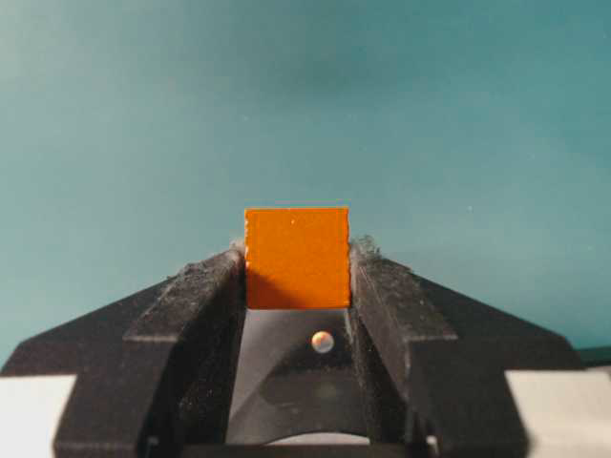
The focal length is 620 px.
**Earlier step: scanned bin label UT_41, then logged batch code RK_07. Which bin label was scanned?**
UT_41

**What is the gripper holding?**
The gripper is holding an orange block between its fingers.

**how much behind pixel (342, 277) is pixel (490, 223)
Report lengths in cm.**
17.3 centimeters

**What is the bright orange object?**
a square-faced block

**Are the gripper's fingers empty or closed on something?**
They are closed on something.

